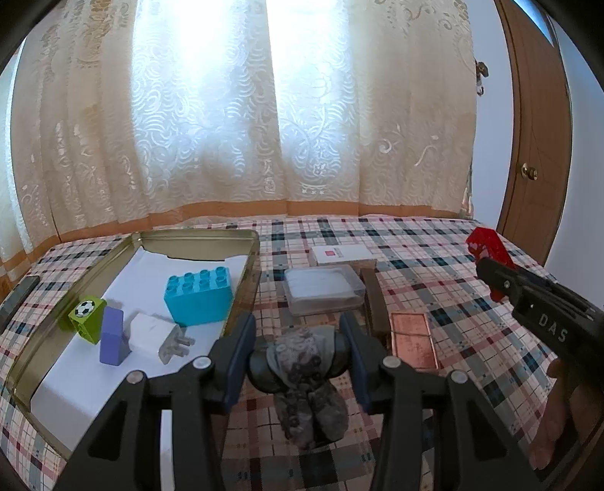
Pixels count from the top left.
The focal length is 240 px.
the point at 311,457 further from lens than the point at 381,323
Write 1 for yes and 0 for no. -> 0
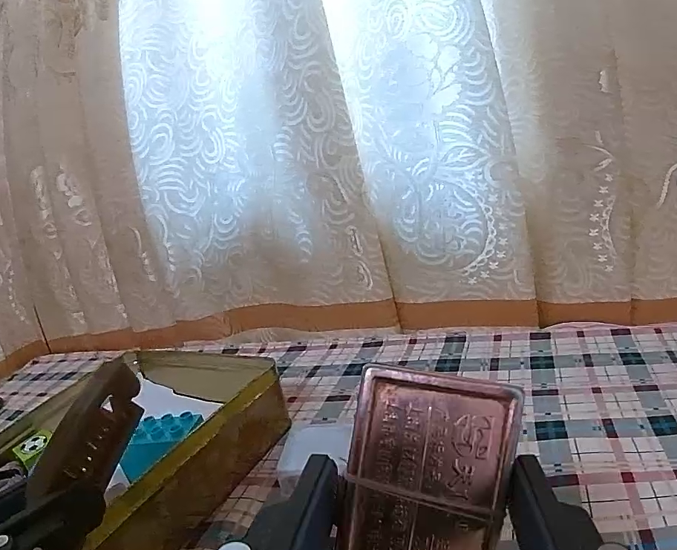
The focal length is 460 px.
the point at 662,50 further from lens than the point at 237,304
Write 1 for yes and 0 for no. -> 0
